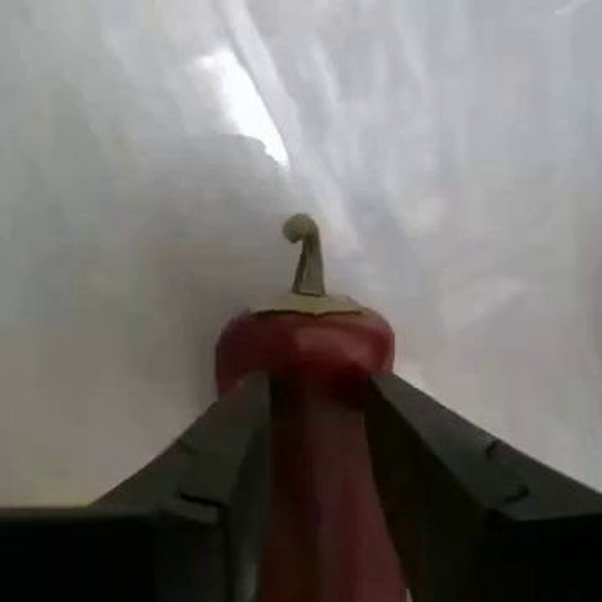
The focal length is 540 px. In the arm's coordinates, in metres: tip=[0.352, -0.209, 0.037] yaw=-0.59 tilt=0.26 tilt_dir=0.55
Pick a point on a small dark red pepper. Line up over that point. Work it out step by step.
Small dark red pepper: at (303, 355)
Where the gripper would land: (318, 397)
Offset right in the picture ~ -0.004 m
Offset up in the picture ~ 0.010 m
Picture right, in the arm's axes = (cos(yaw), sin(yaw)) = (cos(-0.59), sin(-0.59)) = (0.831, -0.556)
Picture up, in the arm's axes = (-sin(yaw), cos(yaw)) = (0.556, 0.831)
Move = offset right * picture right + offset up * picture up = -0.004 * (0.831, -0.556) + 0.010 * (0.556, 0.831) = (0.002, 0.011) m
Goal = tip + move = (0.352, -0.209) + (0.002, 0.011) = (0.354, -0.198) m
Length of the move = sqrt(0.002**2 + 0.011**2) = 0.011 m
Already lined up (within 0.02 m)? 0.011 < 0.02, so yes
